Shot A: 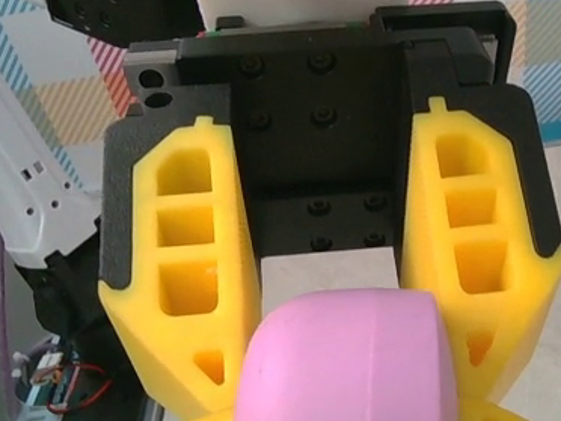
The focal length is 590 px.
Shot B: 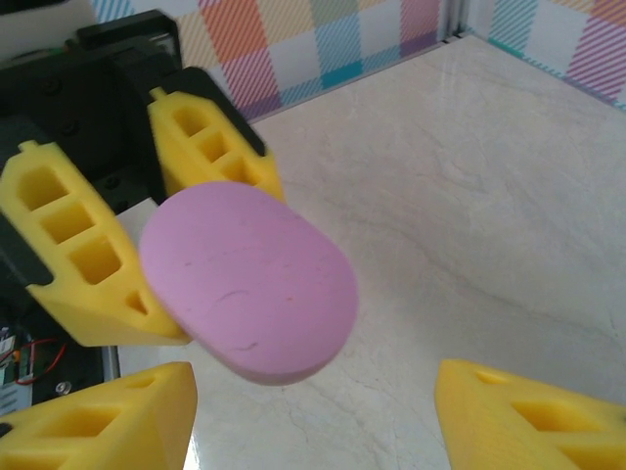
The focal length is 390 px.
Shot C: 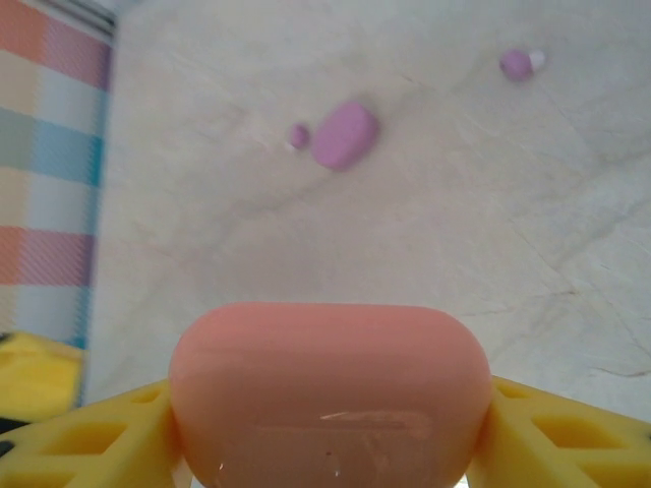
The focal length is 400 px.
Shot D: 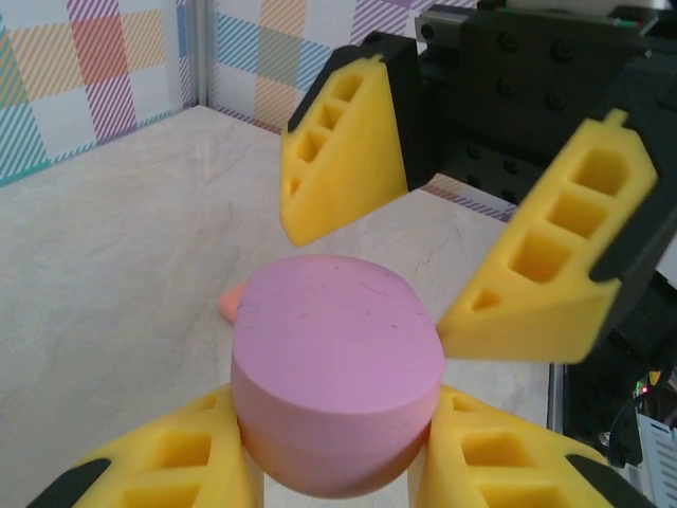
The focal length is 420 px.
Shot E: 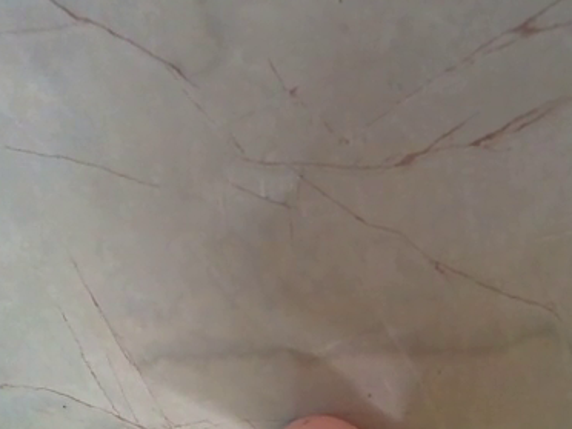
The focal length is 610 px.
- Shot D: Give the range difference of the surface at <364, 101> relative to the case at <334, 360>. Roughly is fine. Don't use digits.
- sixty-seven millimetres
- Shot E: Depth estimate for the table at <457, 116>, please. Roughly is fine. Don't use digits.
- sixty-five millimetres
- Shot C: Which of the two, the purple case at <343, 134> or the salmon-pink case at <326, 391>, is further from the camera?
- the purple case
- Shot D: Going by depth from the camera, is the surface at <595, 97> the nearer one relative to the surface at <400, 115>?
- yes
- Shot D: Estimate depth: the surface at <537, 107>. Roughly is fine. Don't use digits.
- one hundred thirty-one millimetres
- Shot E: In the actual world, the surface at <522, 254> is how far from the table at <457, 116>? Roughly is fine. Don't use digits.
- eighteen millimetres
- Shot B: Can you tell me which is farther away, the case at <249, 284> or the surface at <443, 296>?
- the surface at <443, 296>
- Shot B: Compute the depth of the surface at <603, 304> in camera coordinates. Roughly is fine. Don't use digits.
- three hundred sixty millimetres
